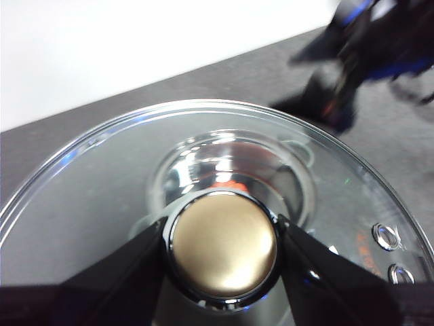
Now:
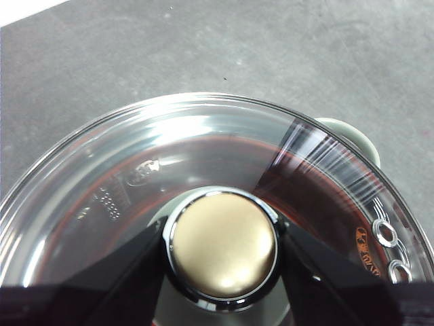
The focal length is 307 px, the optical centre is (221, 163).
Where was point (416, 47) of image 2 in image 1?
[384, 117]
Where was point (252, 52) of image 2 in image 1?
hidden
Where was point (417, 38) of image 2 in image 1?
[386, 112]
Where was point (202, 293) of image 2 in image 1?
moved
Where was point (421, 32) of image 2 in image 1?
[391, 108]
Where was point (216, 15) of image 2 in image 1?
[256, 91]
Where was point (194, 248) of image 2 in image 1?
moved
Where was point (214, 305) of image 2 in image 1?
moved
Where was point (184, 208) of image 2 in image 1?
moved
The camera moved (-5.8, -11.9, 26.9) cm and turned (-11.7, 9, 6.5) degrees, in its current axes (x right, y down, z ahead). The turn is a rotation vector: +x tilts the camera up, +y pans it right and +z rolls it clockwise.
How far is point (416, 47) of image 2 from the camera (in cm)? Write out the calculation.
Match in image 1: (384, 117)
Lens distortion: small
With the camera's turn undone = (384, 117) rotated by (11.7, -9, -6.5) degrees = (324, 40)
Shift in x = 324 - 416 = -92 px
Pixels from centre = 324 - 221 = 103 px
Depth = (focal length * move right - pixels from centre * move ahead) / shift = (307 * (-5.8) - 103 * 26.9) / (-92) = (-1780.6 - 2770.7) / (-92) = -4551.3 / (-92) = 49.5 cm
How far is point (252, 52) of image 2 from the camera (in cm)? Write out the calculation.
Match in image 1: hidden, so can't triangulate
Estimated depth: about 46.0 cm
